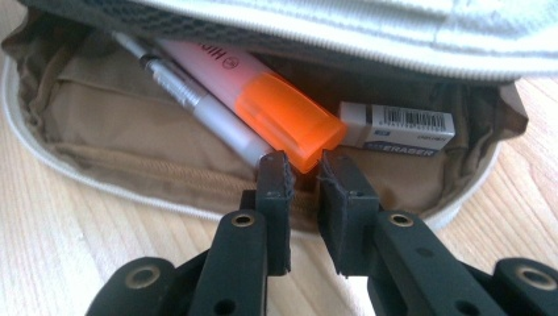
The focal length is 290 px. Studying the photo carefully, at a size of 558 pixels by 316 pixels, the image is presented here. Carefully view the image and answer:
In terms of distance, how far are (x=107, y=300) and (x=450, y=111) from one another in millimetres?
137

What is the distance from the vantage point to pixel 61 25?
0.150m

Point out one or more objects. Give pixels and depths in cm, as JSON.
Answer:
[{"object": "orange highlighter", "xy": [263, 108], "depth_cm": 9.5}, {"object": "silver pen", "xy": [198, 105], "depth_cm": 10.5}, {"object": "eraser", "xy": [398, 128], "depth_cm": 11.0}]

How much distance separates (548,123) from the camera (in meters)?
0.135

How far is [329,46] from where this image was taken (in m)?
0.072

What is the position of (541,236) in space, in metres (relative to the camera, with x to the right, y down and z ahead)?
(0.105, 0.032, 0.114)

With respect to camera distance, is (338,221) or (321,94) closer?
(338,221)

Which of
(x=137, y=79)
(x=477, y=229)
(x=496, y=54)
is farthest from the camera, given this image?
(x=137, y=79)

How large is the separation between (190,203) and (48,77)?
10.4 cm

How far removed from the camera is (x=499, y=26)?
6.1 cm

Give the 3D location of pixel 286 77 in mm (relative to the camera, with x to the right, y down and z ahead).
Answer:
(4, -40, 141)

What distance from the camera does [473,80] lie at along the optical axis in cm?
6.8

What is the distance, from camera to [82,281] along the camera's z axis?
0.375 ft

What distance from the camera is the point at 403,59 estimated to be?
67 mm

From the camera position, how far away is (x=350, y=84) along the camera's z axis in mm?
138

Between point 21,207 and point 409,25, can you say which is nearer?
point 409,25

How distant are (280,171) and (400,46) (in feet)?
0.142

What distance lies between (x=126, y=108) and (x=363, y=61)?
11.7 centimetres
